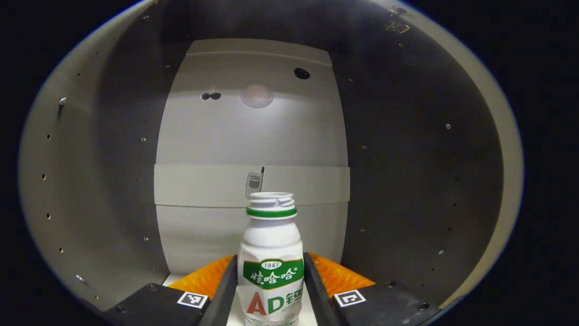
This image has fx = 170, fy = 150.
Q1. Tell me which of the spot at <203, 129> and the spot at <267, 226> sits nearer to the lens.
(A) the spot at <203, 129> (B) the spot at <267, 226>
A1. (B) the spot at <267, 226>

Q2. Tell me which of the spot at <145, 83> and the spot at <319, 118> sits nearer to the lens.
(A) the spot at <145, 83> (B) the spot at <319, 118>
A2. (A) the spot at <145, 83>

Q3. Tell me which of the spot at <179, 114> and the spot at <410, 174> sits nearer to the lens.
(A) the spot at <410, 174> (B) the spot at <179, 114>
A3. (A) the spot at <410, 174>

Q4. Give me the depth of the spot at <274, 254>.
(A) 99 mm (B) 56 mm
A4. (A) 99 mm

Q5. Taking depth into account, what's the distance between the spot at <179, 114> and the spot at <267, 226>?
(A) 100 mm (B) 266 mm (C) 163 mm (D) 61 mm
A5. (B) 266 mm

